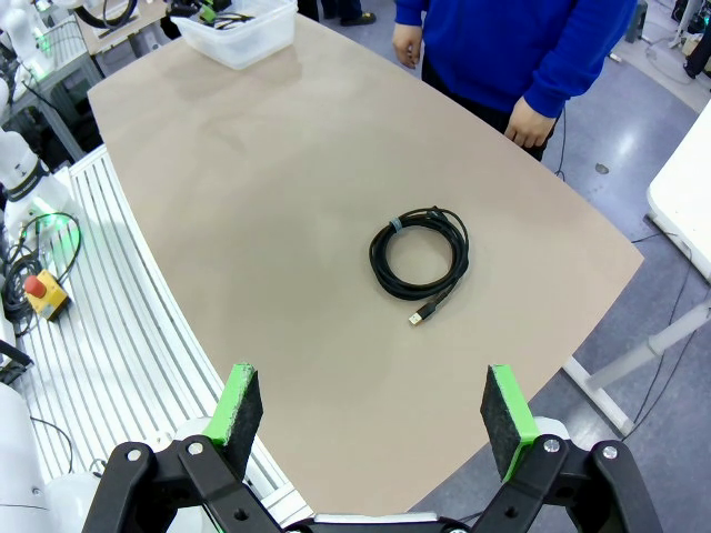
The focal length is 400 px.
depth at the tabletop coil near column 381, row 261:
52.3 centimeters
pixel column 610, row 110 z-depth:
204.3 centimeters
pixel column 521, row 80 or pixel column 592, row 390 farther away:
Pixel column 592, row 390
pixel column 164, row 390 distance from viewpoint:
60.5 centimeters
front-most of pixel column 20, row 328, pixel column 377, row 247:
Pixel column 377, row 247
pixel column 468, row 22 depth (from camera):
68.9 centimeters
